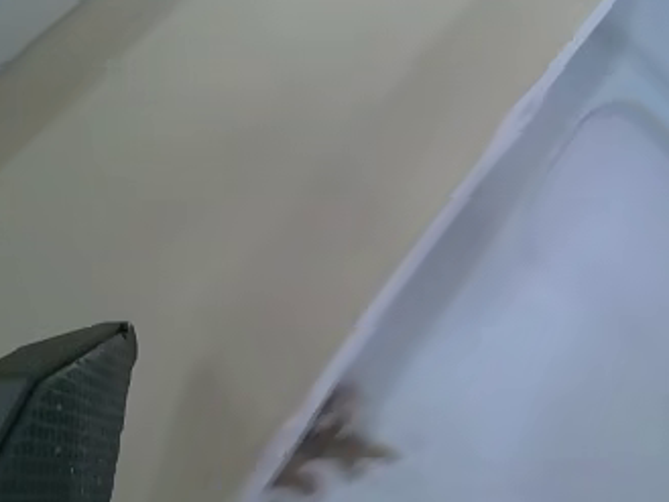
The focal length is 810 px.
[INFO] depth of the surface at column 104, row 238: 13 cm
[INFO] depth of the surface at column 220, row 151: 14 cm
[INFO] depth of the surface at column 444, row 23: 17 cm
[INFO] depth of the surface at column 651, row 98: 18 cm
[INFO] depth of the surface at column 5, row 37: 13 cm
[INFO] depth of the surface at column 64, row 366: 8 cm
